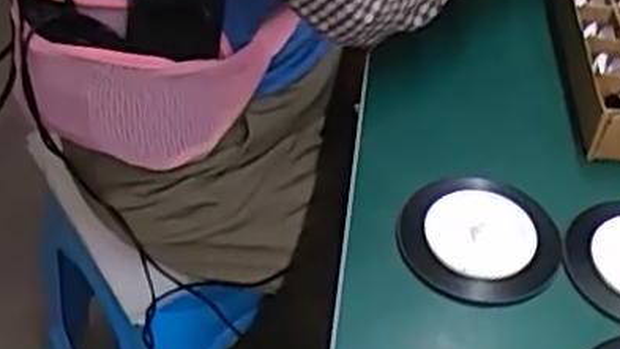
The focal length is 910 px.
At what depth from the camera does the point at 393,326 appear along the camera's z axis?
20.54 inches

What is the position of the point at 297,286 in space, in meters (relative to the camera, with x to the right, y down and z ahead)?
(-0.013, 0.116, 0.938)

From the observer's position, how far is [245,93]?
0.768m

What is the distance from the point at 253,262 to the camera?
2.665 ft

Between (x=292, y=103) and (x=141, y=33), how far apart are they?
0.171m

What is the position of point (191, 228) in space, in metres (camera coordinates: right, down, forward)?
(-0.107, 0.048, 0.821)

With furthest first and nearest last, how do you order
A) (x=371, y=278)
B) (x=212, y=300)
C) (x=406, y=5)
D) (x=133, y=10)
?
(x=212, y=300), (x=133, y=10), (x=406, y=5), (x=371, y=278)

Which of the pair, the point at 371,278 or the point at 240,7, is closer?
the point at 371,278

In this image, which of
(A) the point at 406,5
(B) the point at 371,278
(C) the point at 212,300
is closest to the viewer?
(B) the point at 371,278

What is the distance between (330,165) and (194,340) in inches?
10.01

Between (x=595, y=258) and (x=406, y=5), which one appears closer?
(x=595, y=258)

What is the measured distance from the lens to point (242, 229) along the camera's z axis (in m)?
0.809

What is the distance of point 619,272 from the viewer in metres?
0.561

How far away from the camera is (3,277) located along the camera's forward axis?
156.7 cm

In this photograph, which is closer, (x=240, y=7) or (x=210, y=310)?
(x=240, y=7)

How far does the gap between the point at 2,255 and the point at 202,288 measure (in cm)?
81.2

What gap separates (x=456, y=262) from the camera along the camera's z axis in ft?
1.826

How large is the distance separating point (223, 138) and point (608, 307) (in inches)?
14.46

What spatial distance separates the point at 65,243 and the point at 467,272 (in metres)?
0.652

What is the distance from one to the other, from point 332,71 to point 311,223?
0.471ft

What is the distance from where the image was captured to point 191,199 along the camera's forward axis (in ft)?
2.654

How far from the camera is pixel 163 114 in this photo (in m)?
0.752

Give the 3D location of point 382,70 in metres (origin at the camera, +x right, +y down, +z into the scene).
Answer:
(0.053, -0.076, 0.660)
